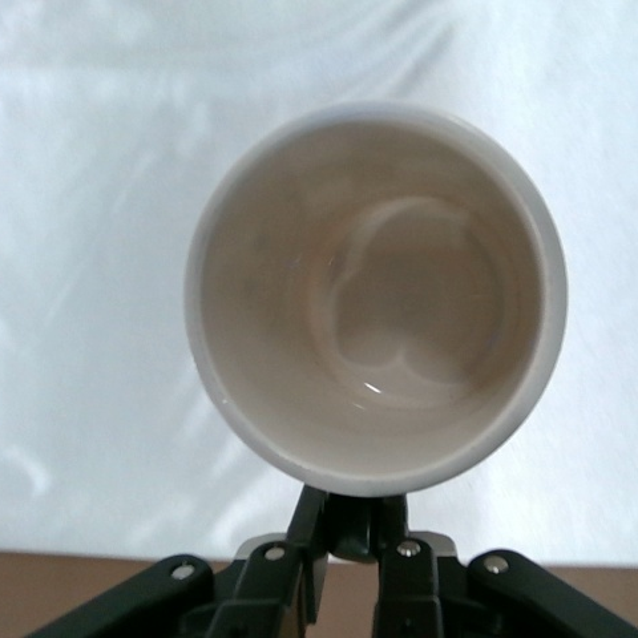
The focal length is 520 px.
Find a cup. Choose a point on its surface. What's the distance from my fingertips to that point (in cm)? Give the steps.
Where the fingertips would meet: at (354, 508), depth: about 16.4 cm
Cup: at (375, 279), depth: about 20.3 cm
Forward = object depth - fingertip depth = 20.3 - 16.4 = 3.9 cm
Right of the fingertips: about 0.6 cm
Down from the fingertips: about -7.6 cm
Straight-line distance = sqrt(forward^2 + right^2 + down^2) = sqrt(3.9^2 + 0.6^2 + (-7.6)^2) = 8.6 cm
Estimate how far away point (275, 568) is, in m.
0.111
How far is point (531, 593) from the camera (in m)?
0.100
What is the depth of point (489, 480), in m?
0.285
